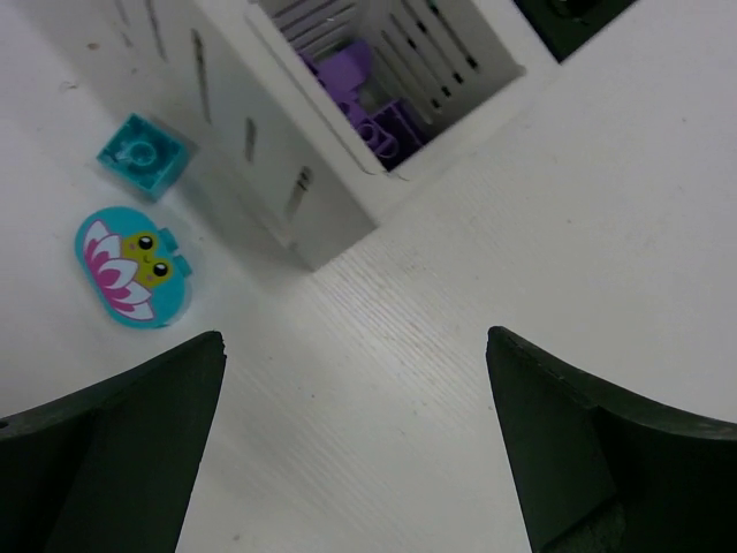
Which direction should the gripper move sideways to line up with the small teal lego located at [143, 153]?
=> Left
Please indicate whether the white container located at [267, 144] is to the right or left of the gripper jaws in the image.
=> Left
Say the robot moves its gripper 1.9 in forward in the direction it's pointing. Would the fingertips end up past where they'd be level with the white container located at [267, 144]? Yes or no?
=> No
